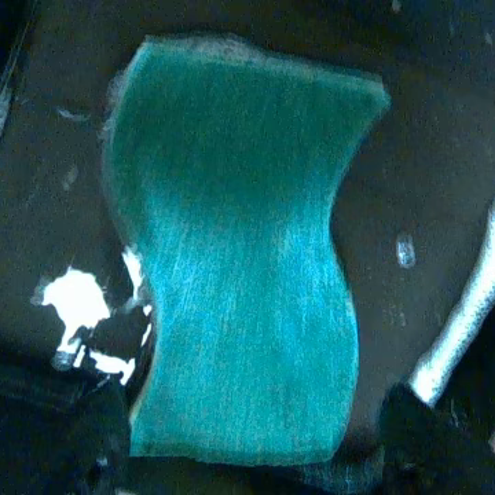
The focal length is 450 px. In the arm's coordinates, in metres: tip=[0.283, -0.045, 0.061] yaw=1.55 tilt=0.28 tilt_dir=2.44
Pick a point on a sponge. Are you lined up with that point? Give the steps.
Sponge: at (260, 385)
Spot straight below the gripper: (224, 323)
Gap right in the image ≈ 0.010 m
Gap up in the image ≈ -0.021 m
Image right, in the arm's axes = (cos(yaw), sin(yaw)) = (cos(1.55), sin(1.55)) = (0.021, 1.000)
Image up, in the arm's axes = (-sin(yaw), cos(yaw)) = (-1.000, 0.021)
Move = gap right * image right + gap up * image up = 0.010 * (0.021, 1.000) + (-0.021) * (-1.000, 0.021) = (0.021, 0.010) m
Target = tip + move = (0.283, -0.045) + (0.021, 0.010) = (0.304, -0.035) m
Distance to move = sqrt(0.021^2 + 0.010^2) = 0.023 m
Lined up (within 0.02 m)? 0.023 >= 0.02, so no
